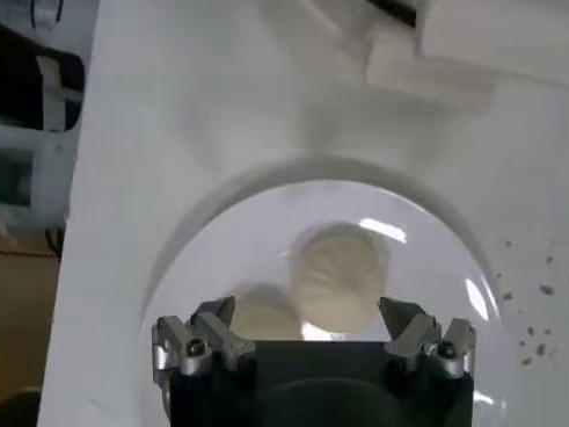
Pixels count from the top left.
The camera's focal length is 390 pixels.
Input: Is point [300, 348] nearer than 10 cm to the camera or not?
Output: Nope
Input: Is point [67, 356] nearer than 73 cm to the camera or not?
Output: Yep
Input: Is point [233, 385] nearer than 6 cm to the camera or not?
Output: Nope
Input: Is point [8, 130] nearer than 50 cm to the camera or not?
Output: Nope
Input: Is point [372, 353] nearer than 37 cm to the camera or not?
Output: Yep
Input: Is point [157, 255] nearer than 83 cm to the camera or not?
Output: Yep
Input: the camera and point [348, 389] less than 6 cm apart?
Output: Nope
